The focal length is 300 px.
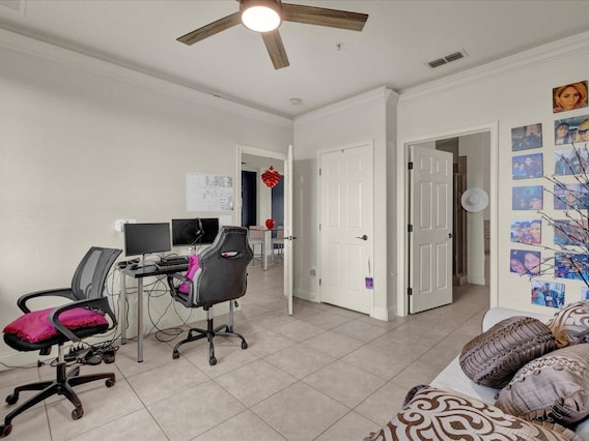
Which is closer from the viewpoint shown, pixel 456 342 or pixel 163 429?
pixel 163 429

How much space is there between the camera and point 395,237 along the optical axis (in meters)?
3.76

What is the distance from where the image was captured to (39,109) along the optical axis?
8.58ft

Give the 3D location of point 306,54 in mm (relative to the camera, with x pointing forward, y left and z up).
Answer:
(2843, -114, 1574)

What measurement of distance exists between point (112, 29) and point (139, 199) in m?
1.52

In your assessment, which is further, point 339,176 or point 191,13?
point 339,176

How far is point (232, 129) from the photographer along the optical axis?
3.97 meters

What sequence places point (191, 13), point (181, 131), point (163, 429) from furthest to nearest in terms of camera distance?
point (181, 131)
point (191, 13)
point (163, 429)

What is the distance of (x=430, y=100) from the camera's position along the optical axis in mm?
3450

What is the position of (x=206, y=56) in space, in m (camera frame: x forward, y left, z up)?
(2.89, 0.84, 1.58)

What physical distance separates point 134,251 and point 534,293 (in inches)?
148

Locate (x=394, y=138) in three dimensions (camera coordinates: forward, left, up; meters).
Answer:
(3.73, -1.25, 1.03)

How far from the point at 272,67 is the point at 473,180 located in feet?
13.8

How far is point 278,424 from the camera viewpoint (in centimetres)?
181

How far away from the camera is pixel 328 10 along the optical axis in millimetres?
1730

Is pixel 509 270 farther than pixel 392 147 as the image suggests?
No

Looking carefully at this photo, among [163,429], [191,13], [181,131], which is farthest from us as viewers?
[181,131]

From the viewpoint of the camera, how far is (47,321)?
1.95 meters

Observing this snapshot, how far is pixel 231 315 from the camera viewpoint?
10.4ft

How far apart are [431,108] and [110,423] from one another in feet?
13.2

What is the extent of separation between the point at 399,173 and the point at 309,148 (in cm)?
143

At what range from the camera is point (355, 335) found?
10.3 feet

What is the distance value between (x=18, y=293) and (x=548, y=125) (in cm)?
478
